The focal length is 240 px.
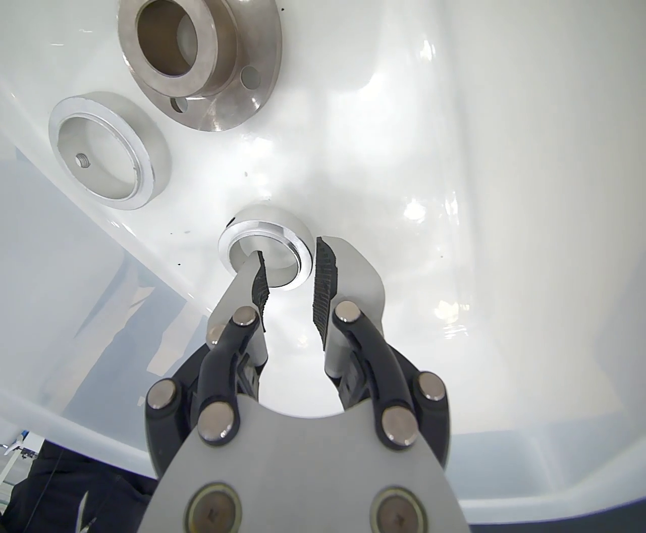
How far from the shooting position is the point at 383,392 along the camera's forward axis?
0.06 metres

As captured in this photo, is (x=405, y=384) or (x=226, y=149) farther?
(x=226, y=149)

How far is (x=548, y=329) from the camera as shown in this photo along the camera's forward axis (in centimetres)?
15.4

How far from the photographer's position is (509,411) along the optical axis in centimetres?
24.7

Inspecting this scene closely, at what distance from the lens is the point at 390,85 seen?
8.2cm

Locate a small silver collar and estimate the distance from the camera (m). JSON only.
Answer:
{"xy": [264, 233], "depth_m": 0.114}

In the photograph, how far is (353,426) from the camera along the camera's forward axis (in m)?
0.06

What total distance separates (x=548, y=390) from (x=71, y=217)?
0.41 meters

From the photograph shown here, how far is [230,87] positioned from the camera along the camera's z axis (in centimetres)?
7.8

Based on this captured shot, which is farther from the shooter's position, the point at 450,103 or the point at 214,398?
the point at 450,103

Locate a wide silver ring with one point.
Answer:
(108, 150)

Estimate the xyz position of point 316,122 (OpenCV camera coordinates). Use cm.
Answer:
(0.1, -5.2, 9.3)

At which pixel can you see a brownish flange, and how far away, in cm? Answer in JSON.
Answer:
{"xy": [201, 65], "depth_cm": 6.5}

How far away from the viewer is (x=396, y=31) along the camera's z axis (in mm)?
72

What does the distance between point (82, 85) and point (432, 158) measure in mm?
146

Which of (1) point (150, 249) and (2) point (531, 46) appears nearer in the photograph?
(2) point (531, 46)

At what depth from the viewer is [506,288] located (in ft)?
0.44

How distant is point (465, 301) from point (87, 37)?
21.8cm

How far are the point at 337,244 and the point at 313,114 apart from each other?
5.5 cm

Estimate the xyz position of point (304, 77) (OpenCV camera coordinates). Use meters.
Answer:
(-0.003, -0.063, 0.084)
